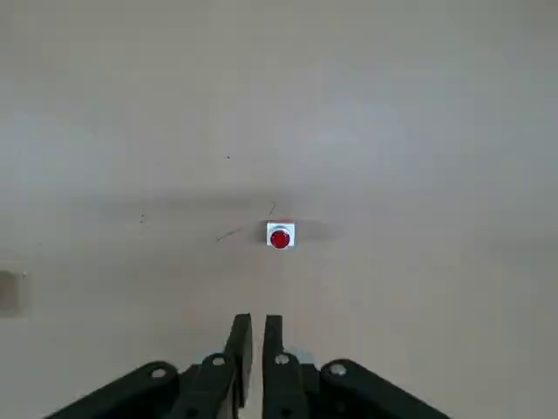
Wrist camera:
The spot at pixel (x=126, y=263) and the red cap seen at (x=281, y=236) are 0.255m apart.
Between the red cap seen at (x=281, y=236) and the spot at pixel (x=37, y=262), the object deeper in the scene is the spot at pixel (x=37, y=262).
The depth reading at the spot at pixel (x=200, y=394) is 0.084m.
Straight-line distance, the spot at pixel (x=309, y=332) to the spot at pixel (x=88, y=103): 0.471m.
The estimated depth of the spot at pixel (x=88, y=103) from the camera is 0.485m.
